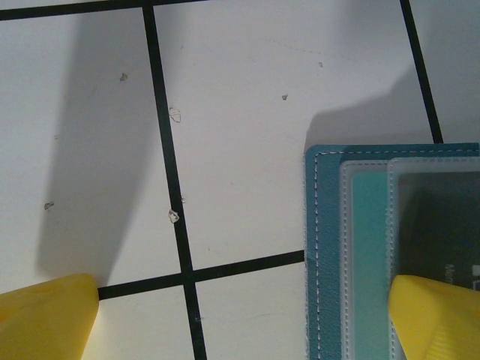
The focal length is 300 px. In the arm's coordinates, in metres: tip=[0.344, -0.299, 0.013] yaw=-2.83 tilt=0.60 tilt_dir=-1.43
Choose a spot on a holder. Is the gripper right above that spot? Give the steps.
Holder: pixel (330, 247)
Going straight down, the gripper lands at: (240, 285)
Offset right in the image ≈ 0.029 m
Offset up in the image ≈ 0.013 m
Image right, in the arm's axes = (cos(yaw), sin(yaw)) = (cos(-2.83), sin(-2.83)) = (-0.952, -0.307)
Image up, in the arm's axes = (-sin(yaw), cos(yaw)) = (0.307, -0.952)
Move = offset right * image right + offset up * image up = 0.029 * (-0.952, -0.307) + 0.013 * (0.307, -0.952) = (-0.024, -0.021) m
Goal = tip + move = (0.344, -0.299) + (-0.024, -0.021) = (0.320, -0.320) m
Distance to move = sqrt((-0.024)^2 + (-0.021)^2) = 0.032 m
Lined up (within 0.02 m)? 0.032 >= 0.02, so no
